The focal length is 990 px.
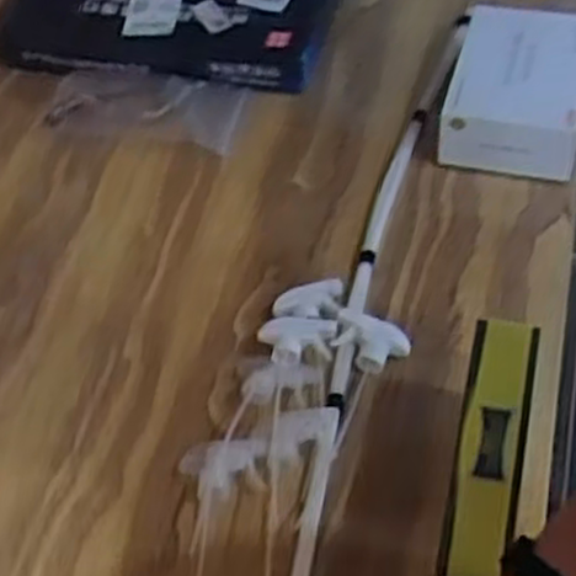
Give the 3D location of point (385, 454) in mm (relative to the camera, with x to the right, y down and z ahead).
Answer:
(104, 177, 1038)

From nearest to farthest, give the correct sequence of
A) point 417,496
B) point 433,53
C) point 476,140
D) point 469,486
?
point 469,486
point 417,496
point 476,140
point 433,53

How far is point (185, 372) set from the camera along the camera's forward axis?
1.129m

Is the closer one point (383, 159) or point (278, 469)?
point (278, 469)

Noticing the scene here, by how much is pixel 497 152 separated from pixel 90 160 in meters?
0.533

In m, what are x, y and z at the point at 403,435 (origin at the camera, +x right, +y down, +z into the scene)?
(0.125, 0.159, 1.058)

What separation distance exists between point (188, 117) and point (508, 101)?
43.1 cm

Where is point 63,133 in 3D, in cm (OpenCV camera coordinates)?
(-30.8, -21.1, 137.5)

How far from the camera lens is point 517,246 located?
3.934 feet

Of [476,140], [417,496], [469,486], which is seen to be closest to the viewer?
[469,486]

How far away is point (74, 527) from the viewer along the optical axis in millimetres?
1007

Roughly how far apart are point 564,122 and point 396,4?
0.438 metres

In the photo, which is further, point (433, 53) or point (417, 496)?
point (433, 53)

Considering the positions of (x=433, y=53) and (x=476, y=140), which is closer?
(x=476, y=140)

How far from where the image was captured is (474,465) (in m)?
0.850

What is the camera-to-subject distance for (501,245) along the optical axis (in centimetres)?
120.7

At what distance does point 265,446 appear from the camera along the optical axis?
3.406 feet

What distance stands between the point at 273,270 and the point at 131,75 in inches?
15.93

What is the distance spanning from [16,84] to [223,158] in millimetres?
341

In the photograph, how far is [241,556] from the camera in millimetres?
958

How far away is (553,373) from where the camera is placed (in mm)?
1058

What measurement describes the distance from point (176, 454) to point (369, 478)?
0.223m

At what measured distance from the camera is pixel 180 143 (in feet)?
4.387
